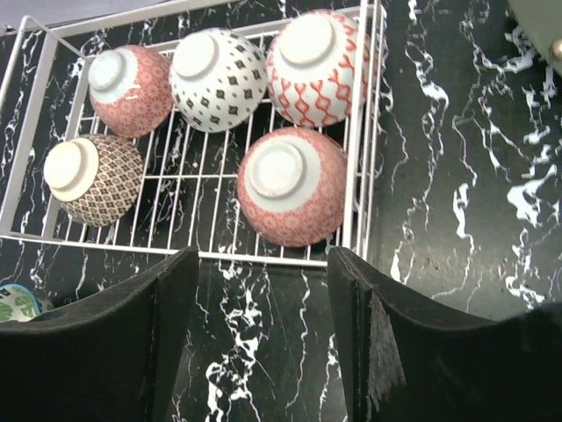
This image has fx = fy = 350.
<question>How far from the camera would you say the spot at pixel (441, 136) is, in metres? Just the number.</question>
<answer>0.348</answer>
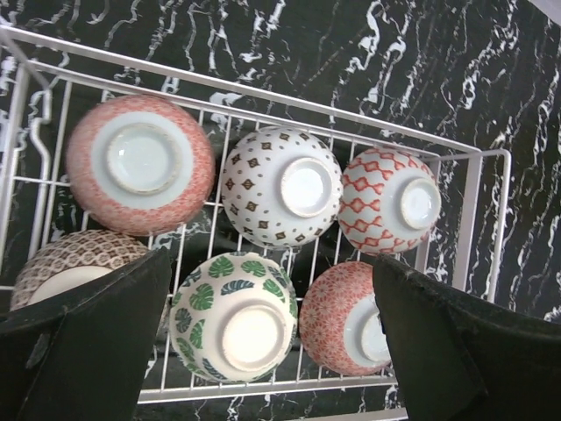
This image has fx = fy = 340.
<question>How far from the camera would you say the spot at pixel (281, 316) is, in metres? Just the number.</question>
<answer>0.277</answer>
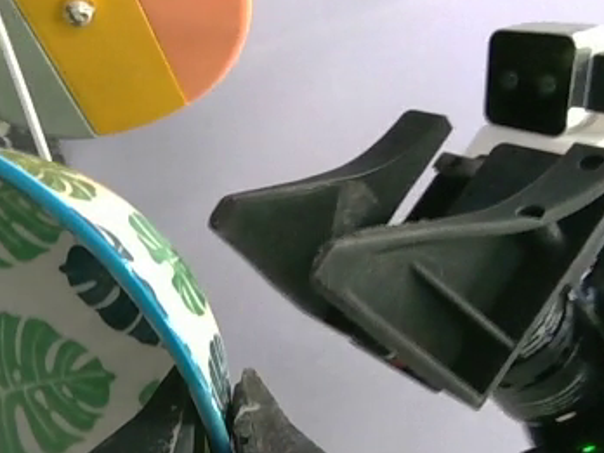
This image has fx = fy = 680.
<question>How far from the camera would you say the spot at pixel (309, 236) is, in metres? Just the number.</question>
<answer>0.260</answer>
